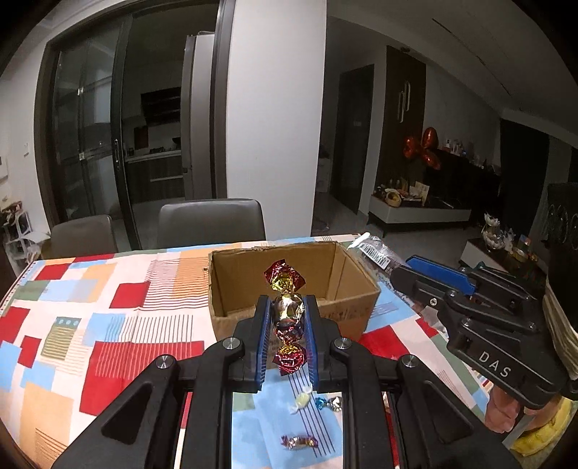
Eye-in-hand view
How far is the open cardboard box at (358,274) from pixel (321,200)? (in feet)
10.2 ft
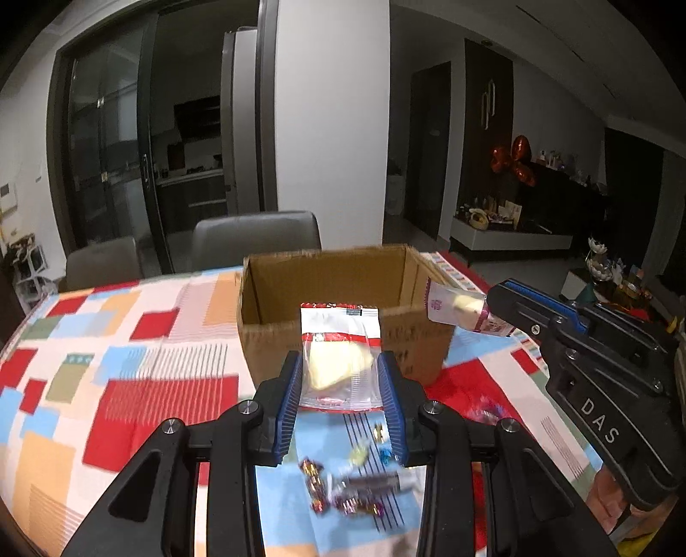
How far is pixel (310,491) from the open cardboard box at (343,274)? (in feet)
0.9 ft
